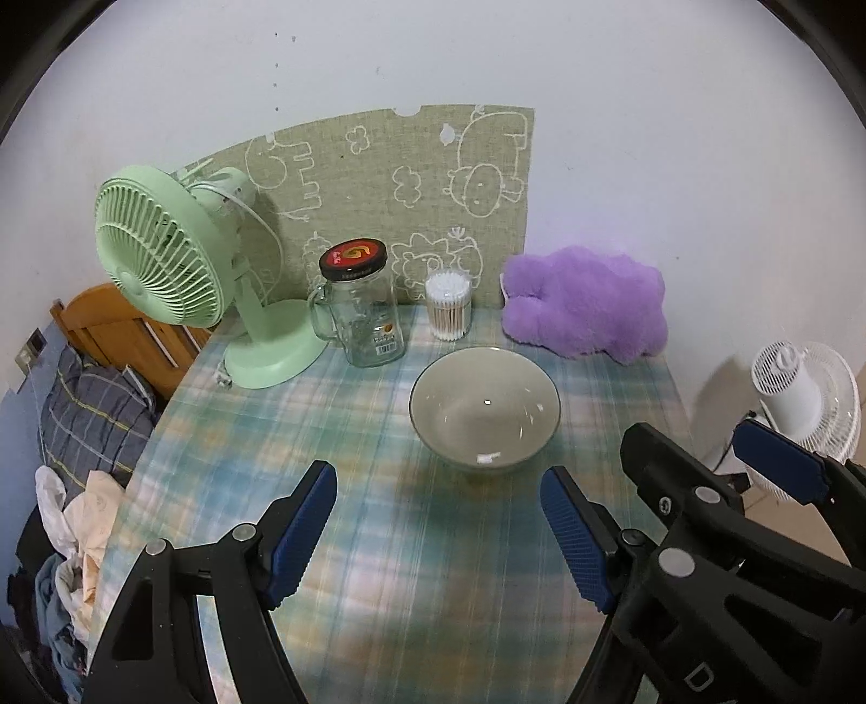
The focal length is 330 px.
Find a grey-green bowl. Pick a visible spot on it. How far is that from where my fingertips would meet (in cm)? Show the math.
Where the fingertips would meet: pixel (435, 464), depth ≈ 13.1 cm
Grey-green bowl: pixel (485, 409), depth ≈ 32.5 cm
Ahead = object depth - fingertip depth = 32.5 - 13.1 = 19.4 cm
Right of the fingertips ≈ 4.8 cm
Down from the fingertips ≈ -0.3 cm
Straight-line distance = √(ahead² + right² + down²) = √(19.4² + 4.8² + (-0.3)²) = 20.0 cm
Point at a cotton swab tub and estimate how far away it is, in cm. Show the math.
Location: (448, 306)
Opposite edges: (448, 268), (448, 341)
Size in the image = 341 - 268 = 73 px
Physical size ≈ 9.2 cm
Distance = focal length · physical size / size in the image = 330 · 9.2 / 73 = 41.6 cm
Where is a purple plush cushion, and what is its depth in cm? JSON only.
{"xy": [585, 309], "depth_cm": 34.8}
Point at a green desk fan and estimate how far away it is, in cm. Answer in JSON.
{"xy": [179, 260], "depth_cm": 20.7}
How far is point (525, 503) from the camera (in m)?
0.280
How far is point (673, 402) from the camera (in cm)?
33.4
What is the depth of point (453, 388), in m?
0.314
